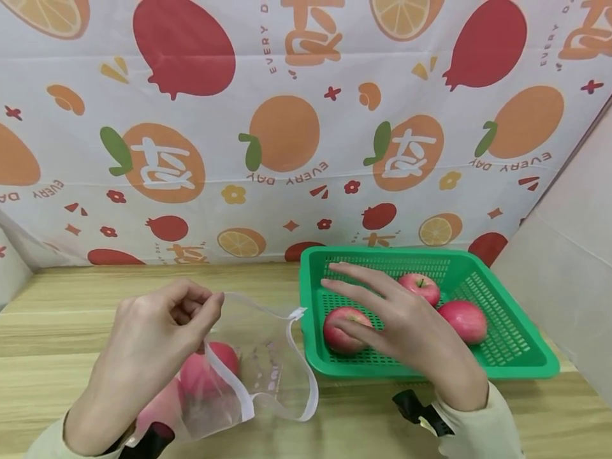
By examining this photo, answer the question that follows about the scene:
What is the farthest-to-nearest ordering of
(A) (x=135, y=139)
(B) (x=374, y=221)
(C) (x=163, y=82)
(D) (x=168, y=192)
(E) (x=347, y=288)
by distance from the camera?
(B) (x=374, y=221) → (D) (x=168, y=192) → (A) (x=135, y=139) → (C) (x=163, y=82) → (E) (x=347, y=288)

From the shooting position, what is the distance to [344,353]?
50.3 cm

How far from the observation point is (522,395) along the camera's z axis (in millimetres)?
489

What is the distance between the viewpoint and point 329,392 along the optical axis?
0.456 m

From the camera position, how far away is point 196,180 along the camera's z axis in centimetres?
49.3

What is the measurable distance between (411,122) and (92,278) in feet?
2.287

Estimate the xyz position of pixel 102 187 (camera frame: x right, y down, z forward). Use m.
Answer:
(-0.334, -0.076, 0.479)

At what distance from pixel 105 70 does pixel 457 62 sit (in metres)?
0.478

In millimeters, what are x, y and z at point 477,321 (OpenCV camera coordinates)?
(283, 169, 510)

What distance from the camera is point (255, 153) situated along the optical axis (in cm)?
46.9

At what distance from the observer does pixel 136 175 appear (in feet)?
1.534

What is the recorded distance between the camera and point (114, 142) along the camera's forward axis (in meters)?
0.423

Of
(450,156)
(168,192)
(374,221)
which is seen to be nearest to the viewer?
(168,192)

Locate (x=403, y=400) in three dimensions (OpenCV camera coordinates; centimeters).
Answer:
(11.0, 21.5, 34.6)

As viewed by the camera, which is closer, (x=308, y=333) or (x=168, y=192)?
(x=308, y=333)

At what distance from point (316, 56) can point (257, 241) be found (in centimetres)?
37.6

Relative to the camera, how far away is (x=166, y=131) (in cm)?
42.6

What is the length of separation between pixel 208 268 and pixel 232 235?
11.7 centimetres

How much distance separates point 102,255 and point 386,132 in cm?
60.6

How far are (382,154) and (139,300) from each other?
17.42 inches

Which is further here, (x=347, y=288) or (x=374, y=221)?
(x=374, y=221)

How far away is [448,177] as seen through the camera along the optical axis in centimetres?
59.6
